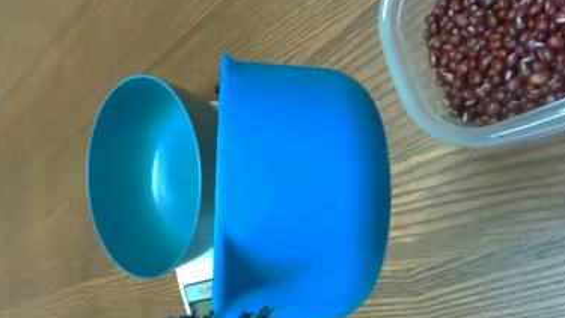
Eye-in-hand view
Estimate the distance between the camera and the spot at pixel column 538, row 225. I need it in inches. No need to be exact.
Close to 12in.
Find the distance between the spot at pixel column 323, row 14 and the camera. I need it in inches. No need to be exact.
16in or so.
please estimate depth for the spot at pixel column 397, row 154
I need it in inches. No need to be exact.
14in from the camera.
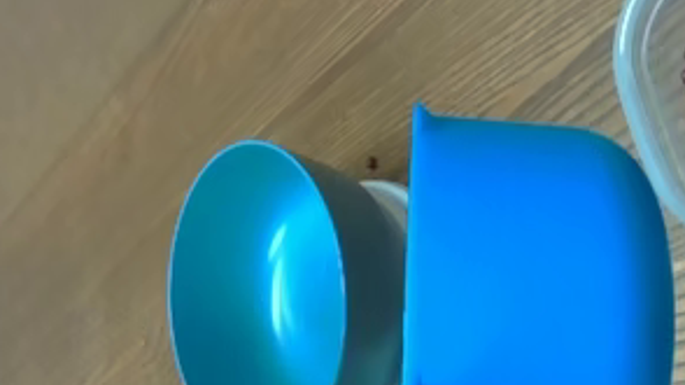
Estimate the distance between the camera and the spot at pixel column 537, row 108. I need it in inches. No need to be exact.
Close to 16in.
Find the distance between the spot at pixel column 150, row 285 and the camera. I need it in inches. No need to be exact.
28in or so.
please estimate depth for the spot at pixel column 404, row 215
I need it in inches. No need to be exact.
16in from the camera.
